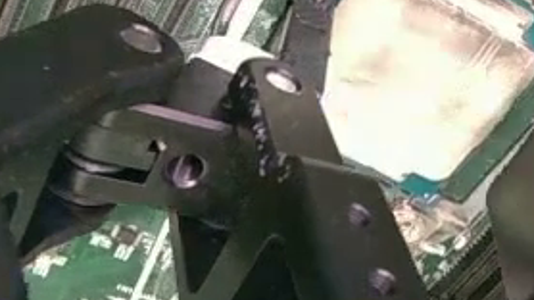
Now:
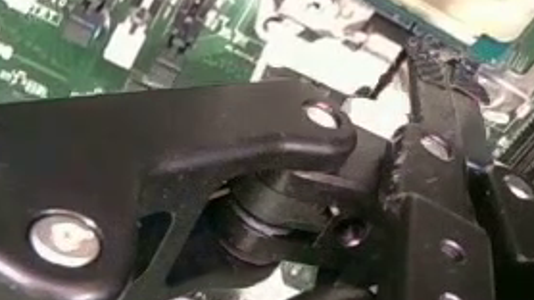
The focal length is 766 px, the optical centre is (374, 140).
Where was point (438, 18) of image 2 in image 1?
[365, 155]
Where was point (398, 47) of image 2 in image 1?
hidden
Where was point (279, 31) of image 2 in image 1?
hidden
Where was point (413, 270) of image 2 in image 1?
on the gripper
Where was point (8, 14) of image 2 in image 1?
out of view
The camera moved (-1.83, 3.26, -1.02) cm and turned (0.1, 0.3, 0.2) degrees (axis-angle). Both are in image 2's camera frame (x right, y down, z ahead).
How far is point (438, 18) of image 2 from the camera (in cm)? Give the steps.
In image 1: (365, 155)
Lens distortion: small
Without the rotation = (365, 155) rotated by (-0.1, -0.3, -0.2) degrees = (361, 156)
Shift in y = 156 - 18 = 138 px
Pixels from centre = 156 - 140 = 16 px
Depth = (focal length * move down - pixels from centre * move ahead) / shift = (766 * 3.26 - 16 * (-1.02)) / 138 = (2497.16 - (-16.32)) / 138 = 2513.48 / 138 = 18.2 cm
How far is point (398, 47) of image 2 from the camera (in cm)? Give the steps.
In image 1: hidden, so can't triangulate
Depth by eye: about 18.5 cm
